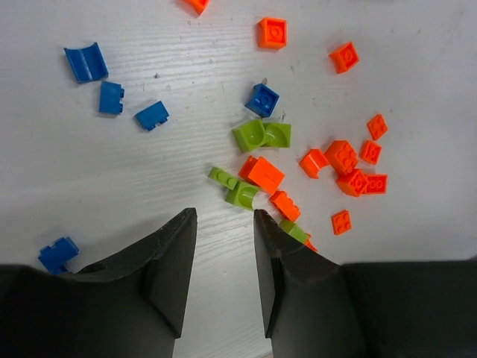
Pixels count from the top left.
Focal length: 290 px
Q: If the orange cube near [353, 184] were moved halfway toward the green cube near [241, 197], would it then be left of the green cube near [241, 197] in the camera's view?
[A] yes [B] no
A: B
Q: For a loop over y counting up from 0 in top-left-origin pixel coordinates, which is reached first, the orange cube near [353, 184] or the orange lego near [345, 57]?
[A] the orange lego [B] the orange cube
A: A
Q: If this photo were rotated a quarter turn clockwise, which part would the orange cube near [353, 184] end up in, top or bottom?
[A] top [B] bottom
A: B
Q: Which way would a fan aimed from the green cube near [241, 197] at the orange lego near [345, 57] push the air, left or right as seen by the camera?
[A] left [B] right
A: B
Q: To slide the orange lego near [345, 57] toward the centre of the photo, which side of it should I push, left or right?
[A] left [B] right
A: B
